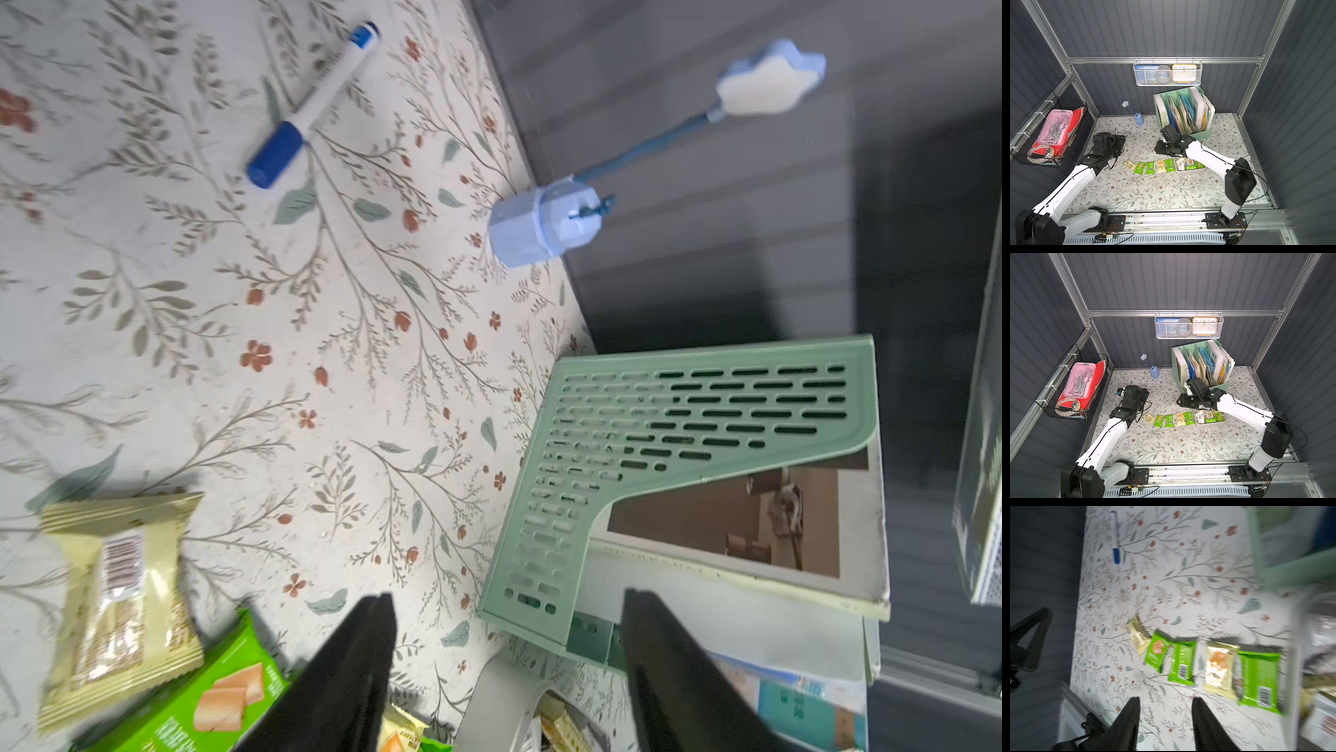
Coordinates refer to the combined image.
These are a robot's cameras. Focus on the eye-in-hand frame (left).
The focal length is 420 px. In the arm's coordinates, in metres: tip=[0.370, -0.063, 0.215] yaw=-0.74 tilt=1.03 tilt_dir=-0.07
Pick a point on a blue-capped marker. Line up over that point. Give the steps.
Blue-capped marker: pixel (312, 104)
Spot straight below the gripper: (196, 505)
Error right in the picture: about 0.040 m
Error up in the picture: about 0.217 m
Picture right, in the arm's axes = (cos(yaw), sin(yaw)) = (cos(-0.74), sin(-0.74)) = (0.738, -0.674)
Picture up, in the arm's axes = (-sin(yaw), cos(yaw)) = (0.674, 0.738)
Move = error right * picture right + error up * picture up = 0.040 * (0.738, -0.674) + 0.217 * (0.674, 0.738) = (0.176, 0.133) m
Goal = tip + move = (0.370, -0.063) + (0.176, 0.133) = (0.546, 0.070) m
Distance to move = sqrt(0.176^2 + 0.133^2) = 0.221 m
Lined up before moving (within 0.02 m)? 0.221 >= 0.02, so no
